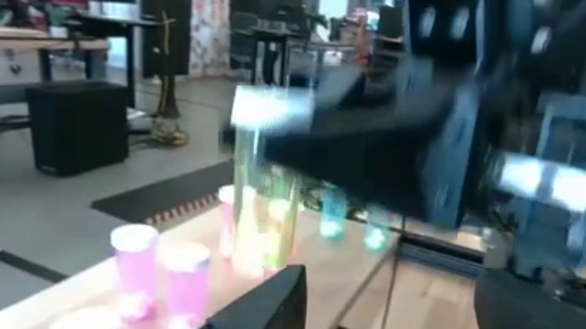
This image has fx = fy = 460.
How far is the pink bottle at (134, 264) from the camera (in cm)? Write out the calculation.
Real size ≈ 6.5 cm
Endpoints: (134, 225), (134, 321)
Size in the image = 321 - 225 = 96 px
Depth = focal length × real size / size in the image = 460 × 6.5 / 96 = 31.1 cm
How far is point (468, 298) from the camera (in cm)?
68.6
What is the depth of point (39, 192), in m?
2.726
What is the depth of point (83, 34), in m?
3.443
